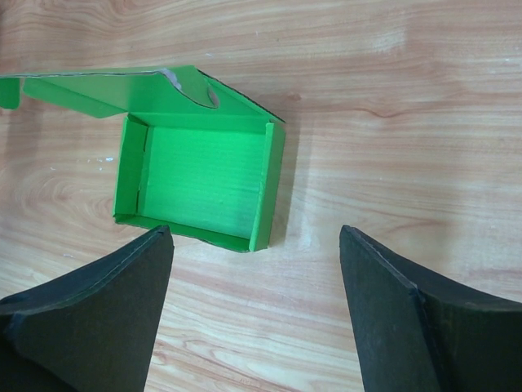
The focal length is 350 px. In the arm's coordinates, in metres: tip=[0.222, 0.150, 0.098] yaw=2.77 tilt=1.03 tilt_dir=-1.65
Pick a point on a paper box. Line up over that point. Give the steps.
Paper box: at (201, 138)
Where the gripper would land: (306, 232)
Offset right in the image ≈ -0.080 m
Offset up in the image ≈ 0.071 m
Image right, in the arm's axes = (cos(yaw), sin(yaw)) = (cos(2.77), sin(2.77)) = (-0.932, 0.363)
Image up, in the arm's axes = (-sin(yaw), cos(yaw)) = (-0.363, -0.932)
Move = offset right · image right + offset up · image up = -0.080 · (-0.932, 0.363) + 0.071 · (-0.363, -0.932) = (0.049, -0.095) m
Goal = tip + move = (0.222, 0.150) + (0.049, -0.095) = (0.271, 0.055) m
Length of the move = √(0.049² + (-0.095)²) = 0.107 m
Lined up to begin with (within 0.02 m)? 0.107 ≥ 0.02, so no
